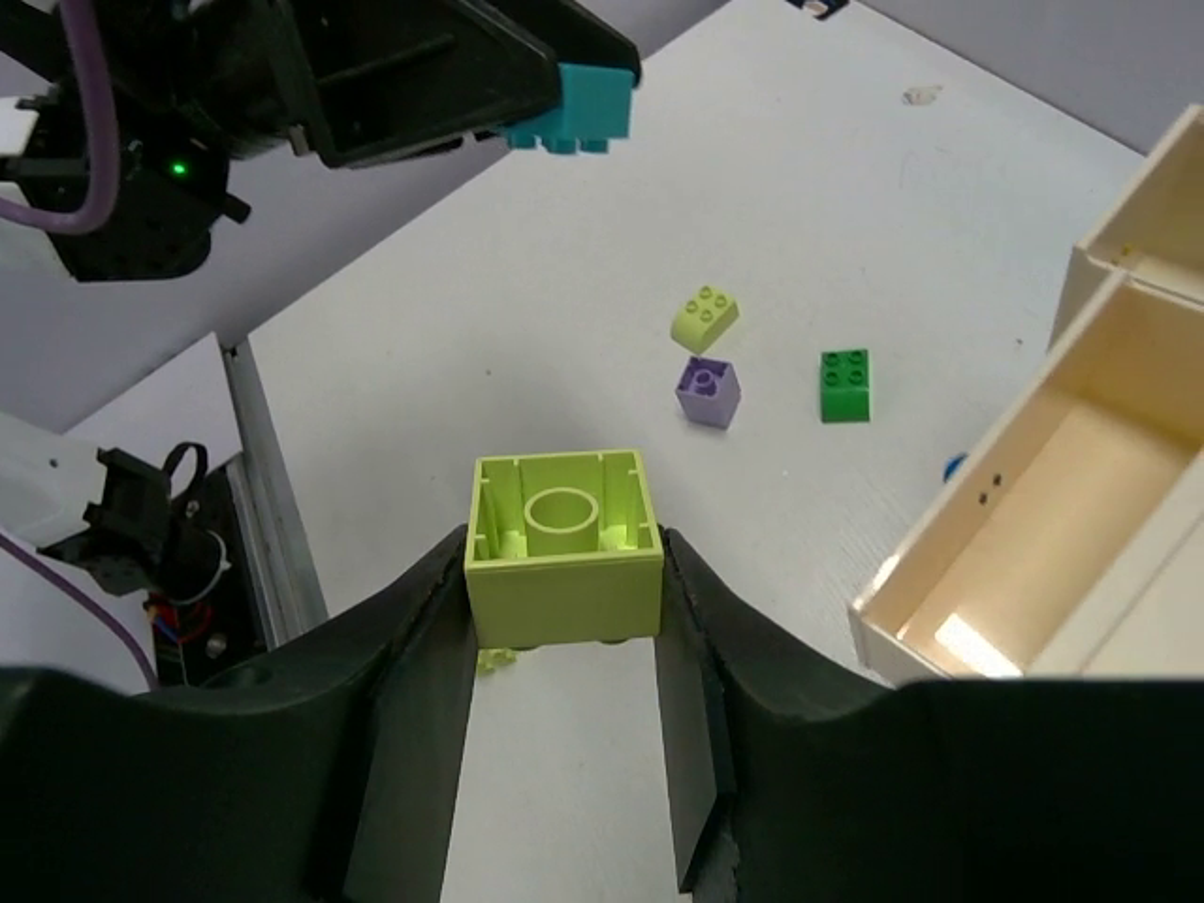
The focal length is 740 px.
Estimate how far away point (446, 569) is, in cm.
11.9
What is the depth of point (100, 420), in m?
0.802
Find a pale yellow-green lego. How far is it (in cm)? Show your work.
Location: (708, 311)
Endpoints: (681, 343), (727, 293)
Span in pixels = sqrt((727 - 681)^2 + (343 - 293)^2) = 68 px
Actual span ≈ 5.2 cm
Depth = focal length * actual span / span in pixels = 740 * 5.2 / 68 = 56.6 cm
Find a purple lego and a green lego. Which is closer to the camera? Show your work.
Purple lego: at (708, 390), depth ≈ 51.5 cm
Green lego: at (567, 555), depth ≈ 12.0 cm
Depths: 12.0 < 51.5
Answer: green lego
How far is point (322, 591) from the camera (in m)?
0.600
